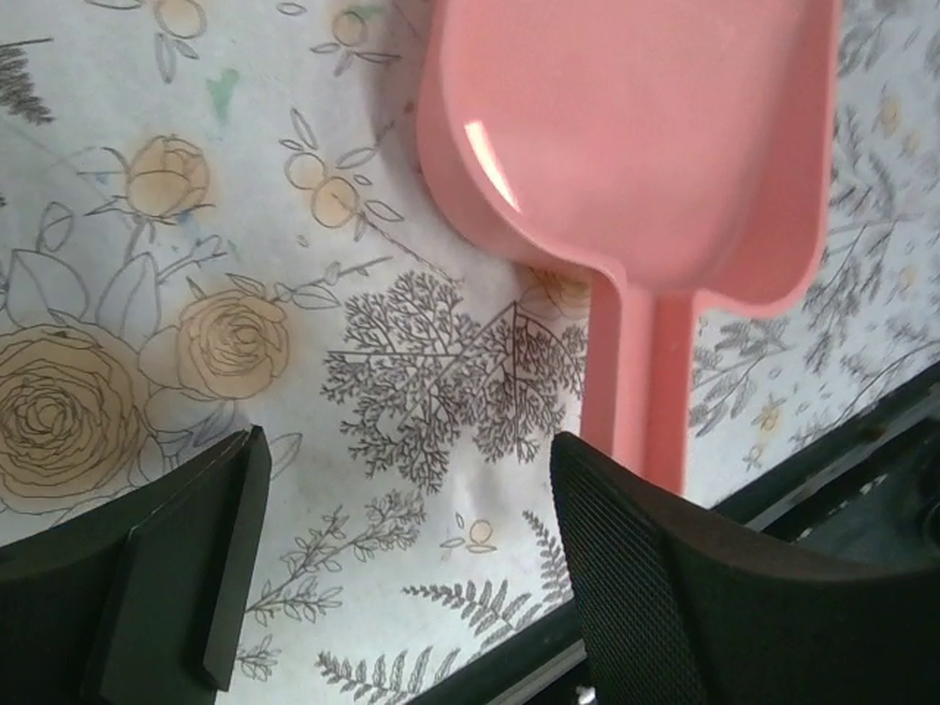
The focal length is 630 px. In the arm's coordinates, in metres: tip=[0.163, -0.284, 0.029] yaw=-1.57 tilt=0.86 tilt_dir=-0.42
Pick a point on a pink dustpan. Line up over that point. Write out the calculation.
Pink dustpan: at (624, 125)
Spot straight below the gripper: (373, 422)
Offset right in the picture ≈ 0.083 m
Offset up in the picture ≈ 0.085 m
Picture right, in the arm's axes = (cos(yaw), sin(yaw)) = (cos(-1.57), sin(-1.57)) = (0.001, -1.000)
Picture up, in the arm's axes = (-sin(yaw), cos(yaw)) = (1.000, 0.001)
Move = offset right × picture right + offset up × picture up = 0.083 × (0.001, -1.000) + 0.085 × (1.000, 0.001) = (0.085, -0.083) m
New position = tip + move = (0.163, -0.284) + (0.085, -0.083) = (0.248, -0.367) m
Length of the move = √(0.085² + (-0.083)²) = 0.119 m
Lined up before moving (within 0.02 m)? 0.119 ≥ 0.02, so no
